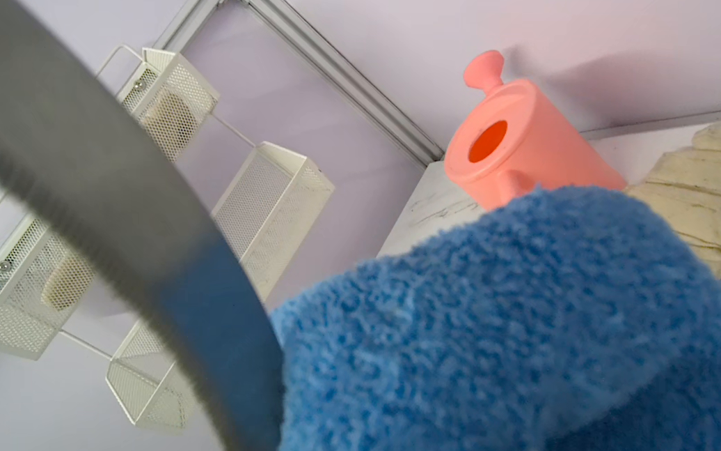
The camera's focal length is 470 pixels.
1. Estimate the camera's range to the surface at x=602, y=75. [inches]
16.9 inches.
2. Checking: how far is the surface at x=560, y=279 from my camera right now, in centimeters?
6.9 centimeters.
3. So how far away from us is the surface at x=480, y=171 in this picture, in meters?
0.352 meters.
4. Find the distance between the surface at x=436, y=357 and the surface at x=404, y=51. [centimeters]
57.0 centimeters.
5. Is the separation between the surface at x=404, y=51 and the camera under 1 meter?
Yes.
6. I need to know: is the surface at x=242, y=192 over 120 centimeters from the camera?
No.
